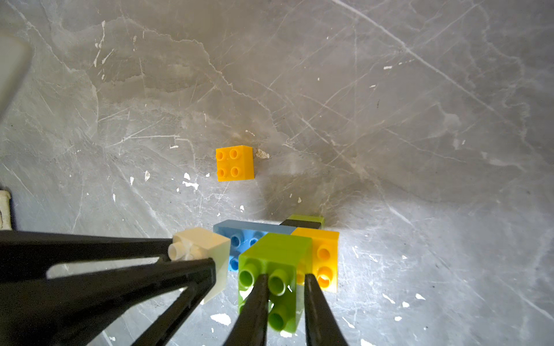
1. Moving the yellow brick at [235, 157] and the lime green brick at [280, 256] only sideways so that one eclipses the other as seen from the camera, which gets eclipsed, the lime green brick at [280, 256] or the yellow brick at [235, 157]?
the yellow brick
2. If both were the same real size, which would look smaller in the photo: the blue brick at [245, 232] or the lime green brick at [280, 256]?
the blue brick
